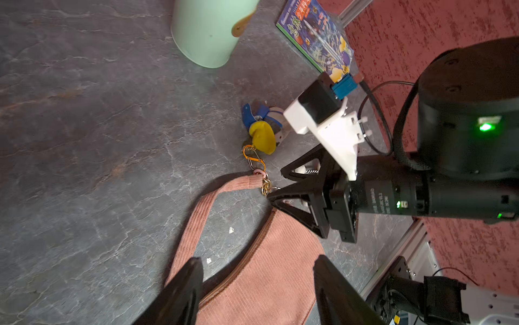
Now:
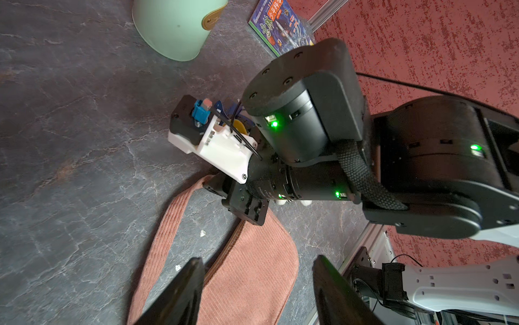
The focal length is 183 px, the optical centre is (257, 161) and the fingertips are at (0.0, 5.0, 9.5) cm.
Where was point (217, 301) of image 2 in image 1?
[244, 297]
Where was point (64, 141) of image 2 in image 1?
[117, 144]
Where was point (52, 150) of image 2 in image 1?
[108, 151]
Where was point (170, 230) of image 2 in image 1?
[198, 226]
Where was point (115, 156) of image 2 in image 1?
[156, 157]
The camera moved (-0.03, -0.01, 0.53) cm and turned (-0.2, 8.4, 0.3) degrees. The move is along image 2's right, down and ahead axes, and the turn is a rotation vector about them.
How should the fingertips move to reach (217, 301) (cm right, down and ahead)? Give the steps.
Match in image 1: (244, 297)
Lens distortion: small
Corrected for the turn = (244, 297) rotated by (0.2, -8.4, -0.3) degrees = (217, 299)
Disparity in y = 299 - 301 = -2 px, too small to triangulate
Depth ≈ 23.9 cm
Right of the camera ≈ -5.3 cm
Down from the camera ≈ 17.3 cm
Offset = (right, down, depth) - fingertips = (-5.3, 17.3, 23.9) - (0.0, 5.0, 9.5) = (-5.3, 12.3, 14.4) cm
Would the fingertips close on that exact spot? no
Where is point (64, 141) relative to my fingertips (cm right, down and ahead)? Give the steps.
Match in image 1: (117, 144)
Lens distortion: small
Corrected for the turn = (117, 144) rotated by (0.2, -8.4, -0.3) degrees = (69, 142)
Disparity in x = 69 - 64 = 5 px, too small to triangulate
Depth ≈ 19.6 cm
Right of the camera ≈ -20.8 cm
Down from the camera ≈ -1.9 cm
Offset = (right, down, depth) - fingertips = (-20.8, -1.9, 19.6) - (0.0, 5.0, 9.5) = (-20.8, -6.9, 10.1) cm
Would the fingertips close on that exact spot? no
